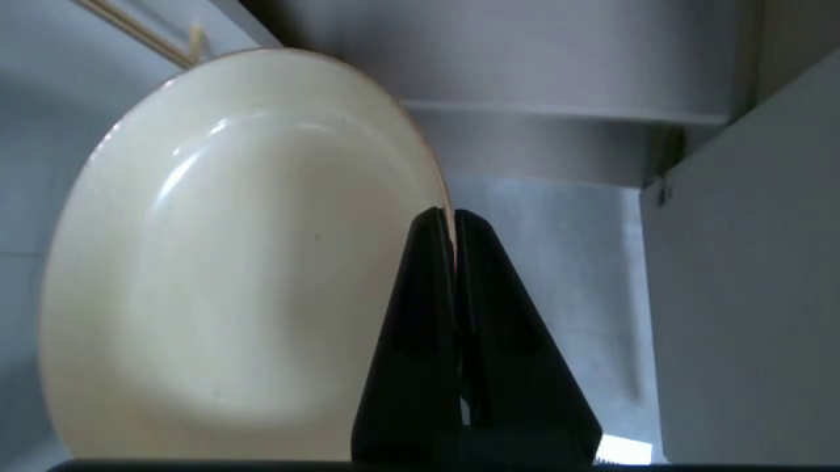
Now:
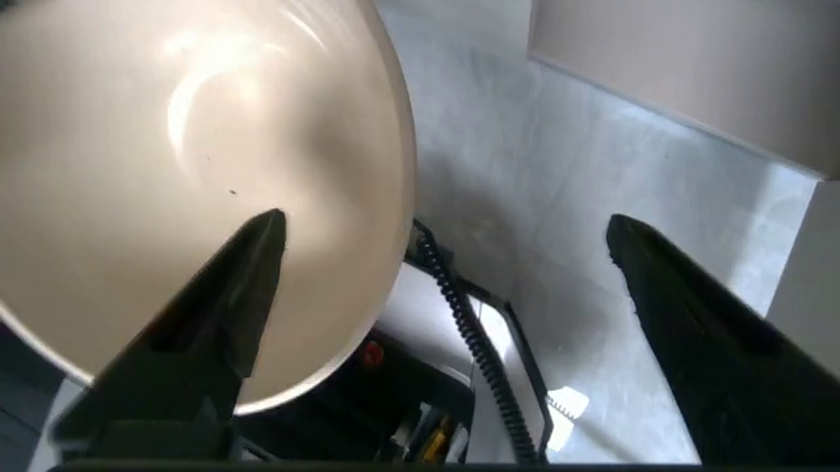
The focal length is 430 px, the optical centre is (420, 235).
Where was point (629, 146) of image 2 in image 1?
[510, 210]
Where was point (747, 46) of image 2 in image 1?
[543, 124]
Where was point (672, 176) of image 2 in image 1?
[549, 222]
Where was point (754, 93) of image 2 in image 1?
[561, 153]
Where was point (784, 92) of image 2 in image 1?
[579, 146]
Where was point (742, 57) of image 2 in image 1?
[543, 132]
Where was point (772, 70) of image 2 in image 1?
[565, 134]
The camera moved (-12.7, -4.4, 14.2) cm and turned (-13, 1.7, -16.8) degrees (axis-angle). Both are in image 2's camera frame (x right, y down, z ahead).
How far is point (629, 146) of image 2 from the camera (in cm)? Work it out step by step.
In image 1: (510, 210)
Lens distortion: small
Corrected for the turn = (510, 210) rotated by (13, -1.7, 16.8) degrees = (518, 138)
Disparity in x = 518 - 629 = -111 px
Pixels from centre = 518 - 420 = 98 px
Depth = (focal length · move right - pixels from centre · move ahead) / disparity = (430 · (-12.7) - 98 · 14.2) / (-111) = (-5461 - 1391.6) / (-111) = -6852.6 / (-111) = 61.7 cm
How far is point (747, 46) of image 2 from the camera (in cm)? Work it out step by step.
In image 1: (543, 124)
Lens distortion: small
Corrected for the turn = (543, 124) rotated by (13, -1.7, 16.8) degrees = (582, 58)
Disparity in x = 582 - 747 = -165 px
Pixels from centre = 582 - 420 = 162 px
Depth = (focal length · move right - pixels from centre · move ahead) / disparity = (430 · (-12.7) - 162 · 14.2) / (-165) = (-5461 - 2300.4) / (-165) = -7761.4 / (-165) = 47.0 cm
